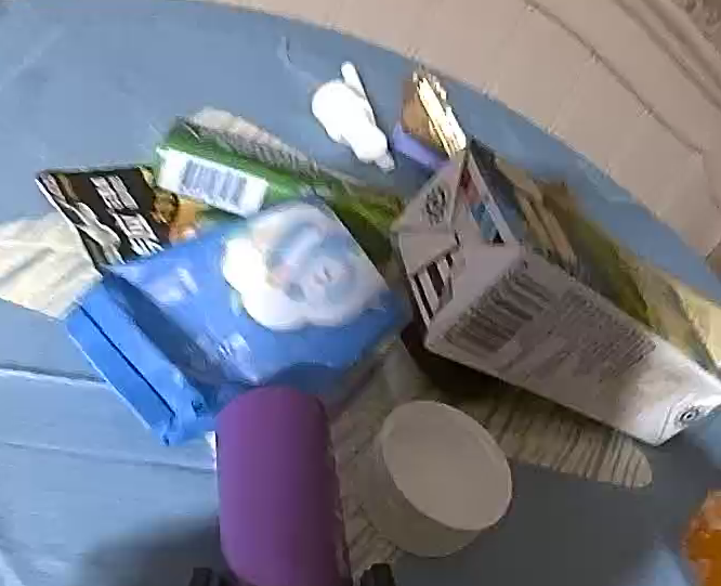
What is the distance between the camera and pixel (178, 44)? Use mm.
296 mm
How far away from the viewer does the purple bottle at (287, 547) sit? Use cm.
11 cm
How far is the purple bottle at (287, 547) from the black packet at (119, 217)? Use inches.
5 in
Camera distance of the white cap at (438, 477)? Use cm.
15 cm
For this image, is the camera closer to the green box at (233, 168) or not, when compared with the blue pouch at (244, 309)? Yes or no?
no
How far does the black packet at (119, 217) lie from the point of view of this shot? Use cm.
19 cm
